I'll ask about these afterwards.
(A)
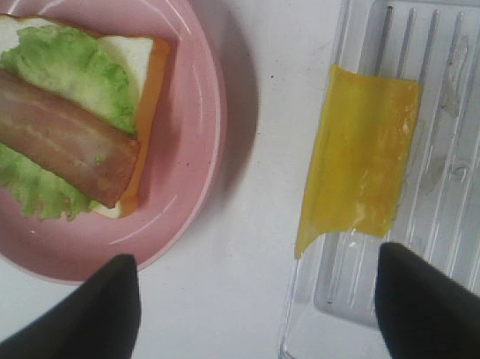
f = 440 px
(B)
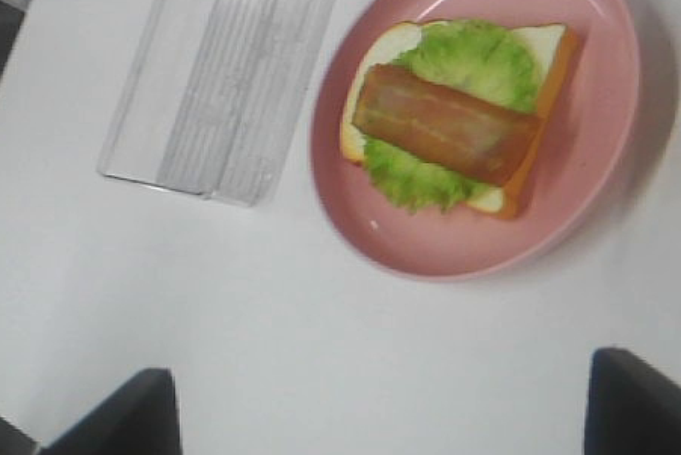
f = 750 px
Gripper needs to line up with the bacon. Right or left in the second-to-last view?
Left
